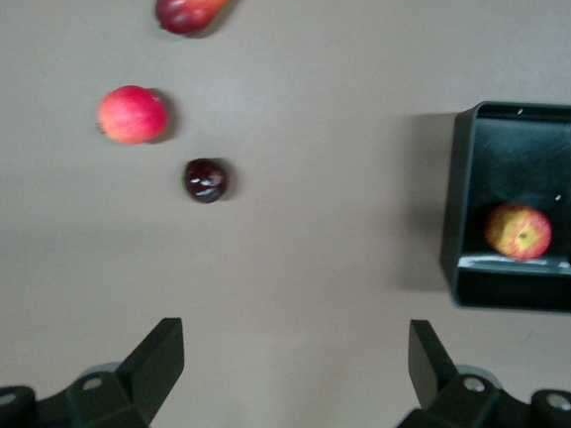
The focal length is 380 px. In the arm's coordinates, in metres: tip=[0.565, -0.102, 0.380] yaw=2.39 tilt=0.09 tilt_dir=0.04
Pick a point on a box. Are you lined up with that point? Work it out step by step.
Box: pixel (459, 201)
Going straight down, the gripper lands at: (329, 197)
Error right in the image ≈ 0.158 m
Error up in the image ≈ 0.005 m
Image right, in the arm's axes = (cos(yaw), sin(yaw)) = (cos(2.39), sin(2.39)) = (-0.731, 0.683)
Image up, in the arm's axes = (-sin(yaw), cos(yaw)) = (-0.683, -0.731)
Move = error right × image right + error up × image up = 0.158 × (-0.731, 0.683) + 0.005 × (-0.683, -0.731) = (-0.119, 0.104) m
Target = tip + move = (0.565, -0.102) + (-0.119, 0.104) = (0.446, 0.002) m
Length of the move = √((-0.119)² + 0.104²) = 0.158 m
Lined up (within 0.02 m)? 0.158 ≥ 0.02, so no
